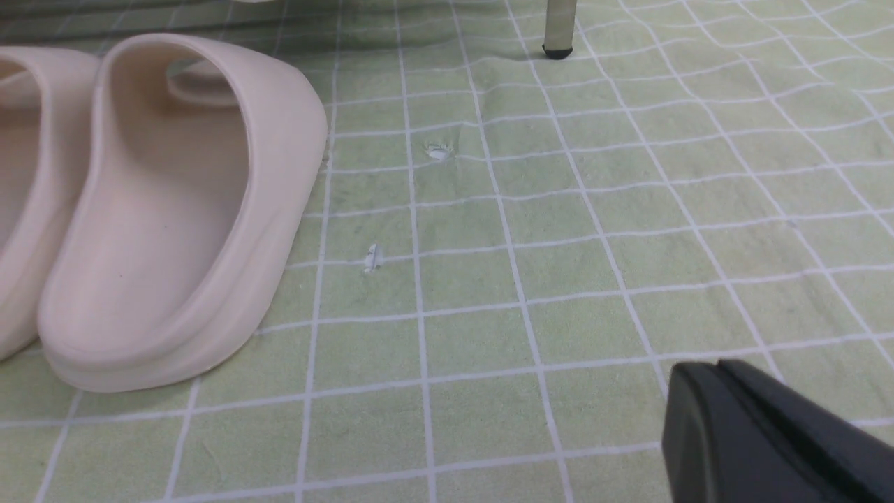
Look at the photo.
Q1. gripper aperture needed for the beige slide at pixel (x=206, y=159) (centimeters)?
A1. 10.2

